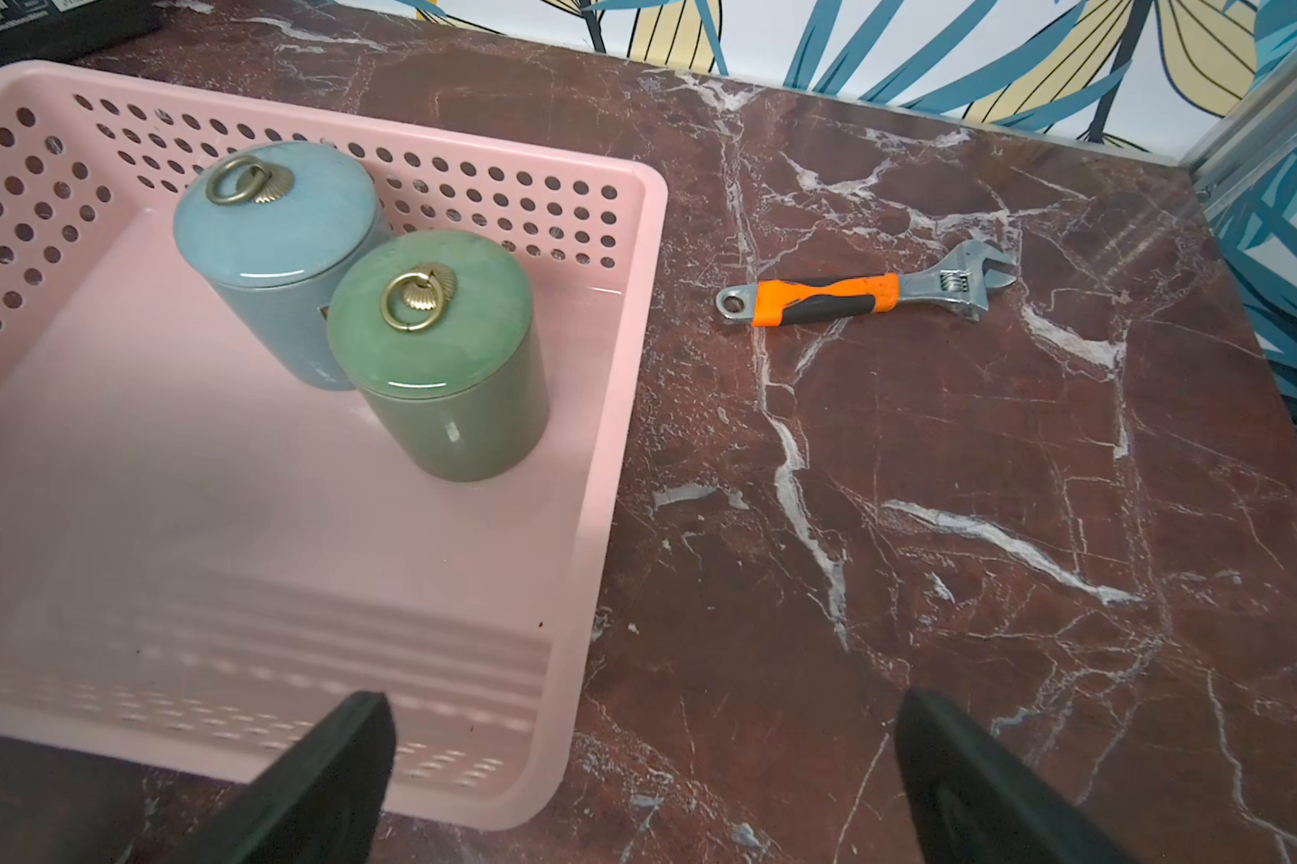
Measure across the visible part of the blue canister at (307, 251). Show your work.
Actual span ~ 7.7 cm
Edges: (238, 315), (374, 191)
Span in pixels = sqrt((374 - 238)**2 + (315 - 191)**2) = 184 px
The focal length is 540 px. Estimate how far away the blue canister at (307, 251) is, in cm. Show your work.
Distance = focal length * actual span / span in pixels = 540 * 7.7 / 184 = 22.6 cm
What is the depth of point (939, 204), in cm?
39.2
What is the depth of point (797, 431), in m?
0.300
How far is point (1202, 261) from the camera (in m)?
0.384
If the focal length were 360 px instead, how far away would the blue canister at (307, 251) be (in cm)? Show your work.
Distance = focal length * actual span / span in pixels = 360 * 7.7 / 184 = 15.1 cm
